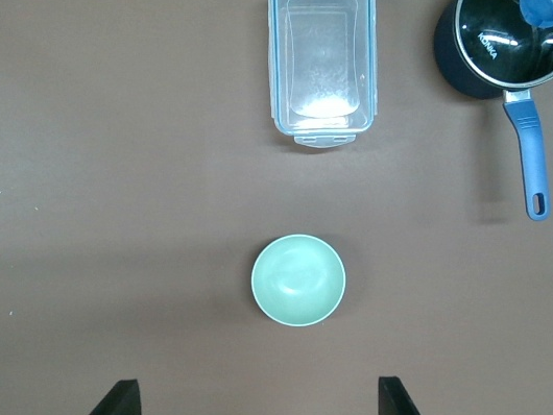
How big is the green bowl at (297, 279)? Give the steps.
True size ≈ 13.9 cm
Edges: (251, 281), (345, 281)
Size in the image = 345 − 251 = 94 px
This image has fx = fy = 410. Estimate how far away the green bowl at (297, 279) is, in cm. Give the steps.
Depth = focal length × true size / size in the image = 410 × 13.9 / 94 = 60.6 cm
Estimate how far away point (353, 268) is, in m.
0.627
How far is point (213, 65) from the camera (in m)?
0.582
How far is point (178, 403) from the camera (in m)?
0.649
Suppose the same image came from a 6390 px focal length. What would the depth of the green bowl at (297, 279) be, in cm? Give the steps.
Depth = focal length × true size / size in the image = 6390 × 13.9 / 94 = 944.9 cm
